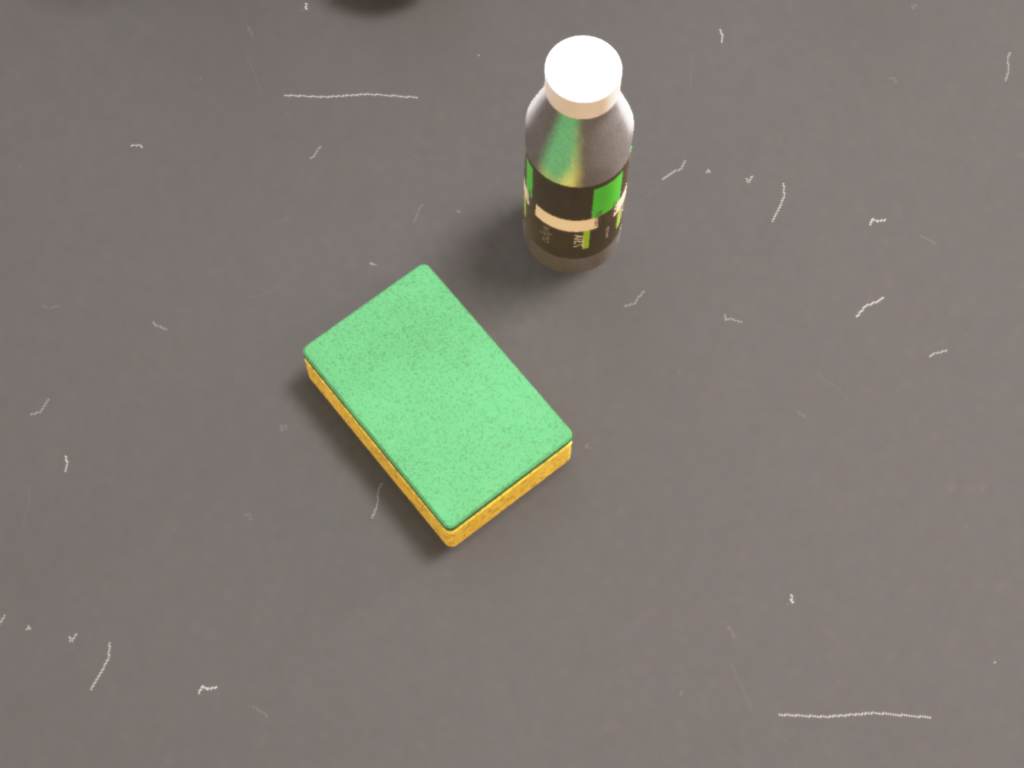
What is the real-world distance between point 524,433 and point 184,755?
0.635 feet

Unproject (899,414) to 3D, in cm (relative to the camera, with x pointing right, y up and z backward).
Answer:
(17.1, -1.3, -82.8)

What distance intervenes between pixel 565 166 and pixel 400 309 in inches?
4.08

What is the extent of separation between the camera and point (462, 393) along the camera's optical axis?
80.0cm

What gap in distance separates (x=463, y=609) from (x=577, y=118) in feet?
0.70

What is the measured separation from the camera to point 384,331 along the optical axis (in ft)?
2.66

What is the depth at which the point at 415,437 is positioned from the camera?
79.2 centimetres

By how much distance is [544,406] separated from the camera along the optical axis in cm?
79.8

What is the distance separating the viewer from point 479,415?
0.80 m

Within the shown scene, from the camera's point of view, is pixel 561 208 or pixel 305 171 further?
pixel 305 171

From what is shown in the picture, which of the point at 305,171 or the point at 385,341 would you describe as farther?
the point at 305,171

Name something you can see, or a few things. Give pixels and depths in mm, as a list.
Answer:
- bottle (577,157): 758 mm

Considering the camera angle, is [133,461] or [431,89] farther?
[431,89]

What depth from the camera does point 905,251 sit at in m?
0.86

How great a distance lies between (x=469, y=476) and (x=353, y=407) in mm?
59

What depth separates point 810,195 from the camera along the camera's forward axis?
86.9 centimetres

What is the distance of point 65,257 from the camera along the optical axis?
85.5 centimetres

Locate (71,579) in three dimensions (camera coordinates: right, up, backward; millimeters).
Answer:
(-188, -83, -798)
